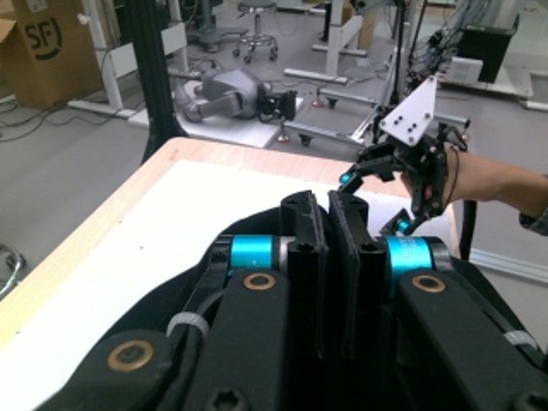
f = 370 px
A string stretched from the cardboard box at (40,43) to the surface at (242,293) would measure 2.74 metres.
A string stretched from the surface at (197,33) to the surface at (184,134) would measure 2.37 metres.
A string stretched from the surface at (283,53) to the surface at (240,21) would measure 0.88 metres.
